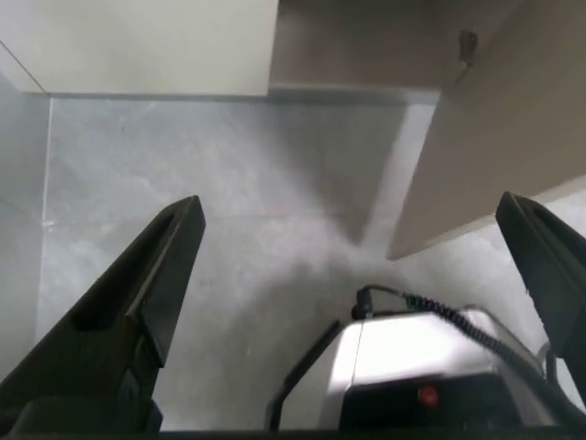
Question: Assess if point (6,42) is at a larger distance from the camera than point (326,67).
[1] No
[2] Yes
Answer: 1

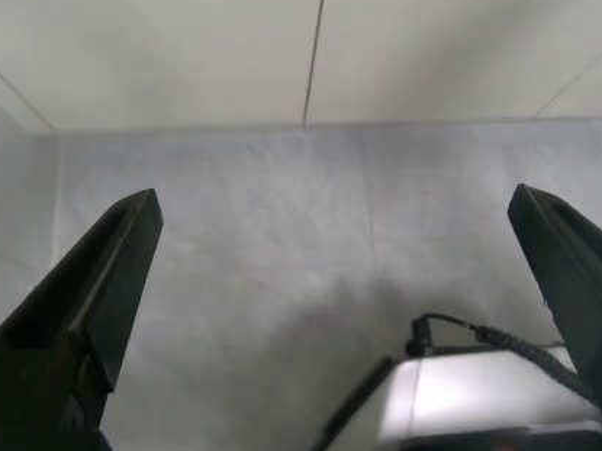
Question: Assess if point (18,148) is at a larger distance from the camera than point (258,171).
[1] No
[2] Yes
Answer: 1

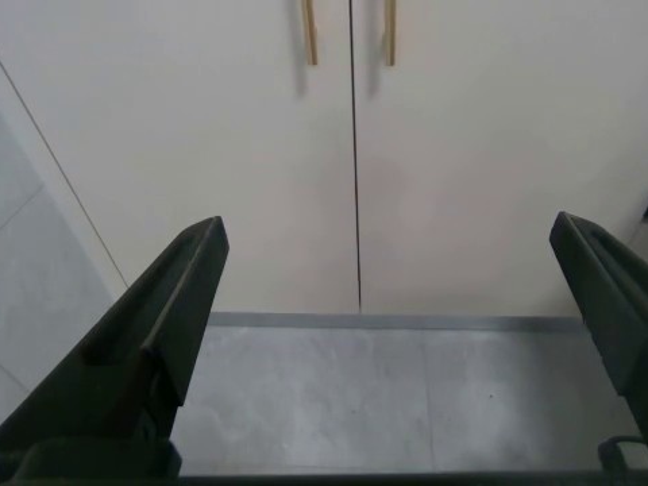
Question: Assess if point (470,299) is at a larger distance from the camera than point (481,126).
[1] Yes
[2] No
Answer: 1

